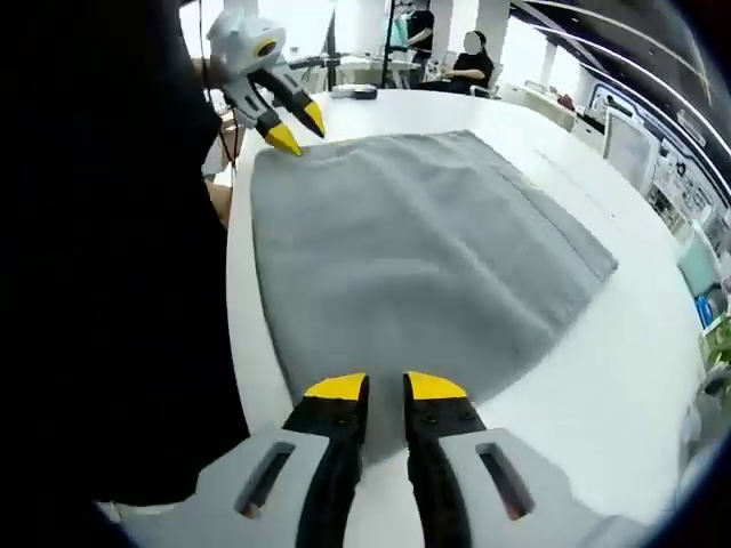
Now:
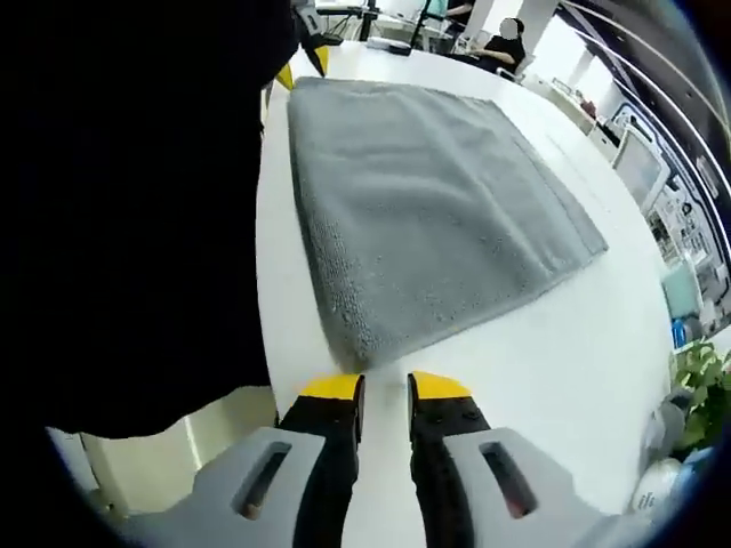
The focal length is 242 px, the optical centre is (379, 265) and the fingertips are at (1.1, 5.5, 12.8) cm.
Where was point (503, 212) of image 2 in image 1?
[492, 275]
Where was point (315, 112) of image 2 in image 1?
[275, 194]
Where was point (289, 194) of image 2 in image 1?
[255, 300]
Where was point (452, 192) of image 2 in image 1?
[432, 268]
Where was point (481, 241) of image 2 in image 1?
[468, 320]
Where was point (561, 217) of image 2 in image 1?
[562, 249]
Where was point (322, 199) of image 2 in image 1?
[286, 305]
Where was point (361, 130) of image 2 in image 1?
[325, 207]
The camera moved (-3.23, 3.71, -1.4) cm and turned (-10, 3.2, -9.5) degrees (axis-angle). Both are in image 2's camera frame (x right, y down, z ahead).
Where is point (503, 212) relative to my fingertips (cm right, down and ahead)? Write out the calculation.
Match in image 1: (492, 275)
Lens distortion: too large to triangulate
Estimated depth ≈ 20.1 cm
Right of the camera ≈ 11.5 cm
Down from the camera ≈ -4.9 cm
Offset = (right, down, depth) − fingertips = (11.5, -4.9, 20.1) − (1.1, 5.5, 12.8) = (10.4, -10.4, 7.3) cm
If I closed now, would that point be between the fingertips? no
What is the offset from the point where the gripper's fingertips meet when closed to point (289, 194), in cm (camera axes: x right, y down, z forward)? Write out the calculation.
Match in image 1: (255, 300)
Lens distortion: too large to triangulate
Estimated depth ≈ 17.2 cm
Right of the camera ≈ -6.9 cm
Down from the camera ≈ -5.5 cm
Offset = (right, down, depth) − fingertips = (-6.9, -5.5, 17.2) − (1.1, 5.5, 12.8) = (-8.0, -11.0, 4.4) cm
If I closed now, would that point be between the fingertips? no
